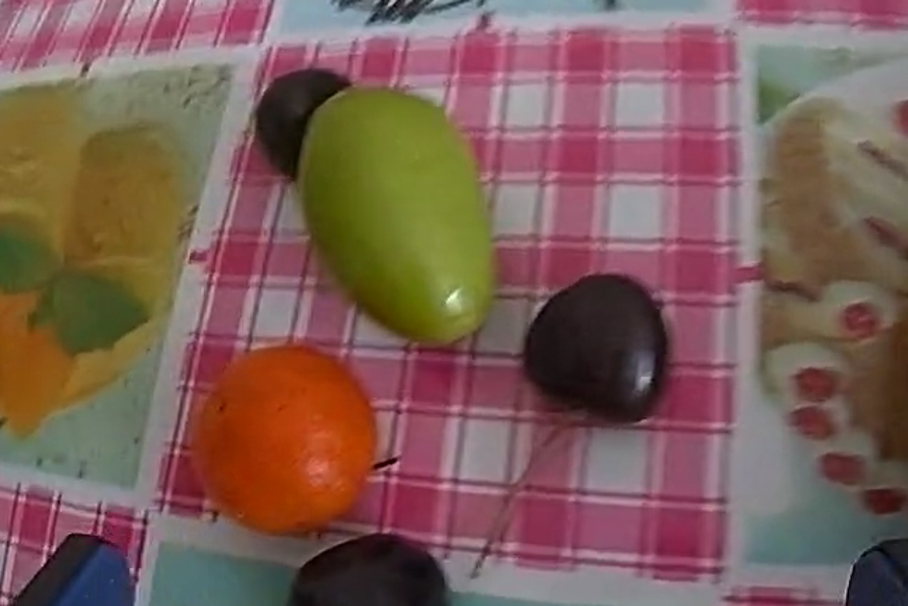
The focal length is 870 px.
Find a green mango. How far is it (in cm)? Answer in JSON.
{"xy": [392, 189], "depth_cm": 15.7}
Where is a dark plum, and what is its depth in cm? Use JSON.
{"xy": [368, 601], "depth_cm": 14.2}
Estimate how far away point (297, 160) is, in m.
0.188
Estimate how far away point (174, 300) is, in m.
0.199
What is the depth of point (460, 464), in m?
0.169
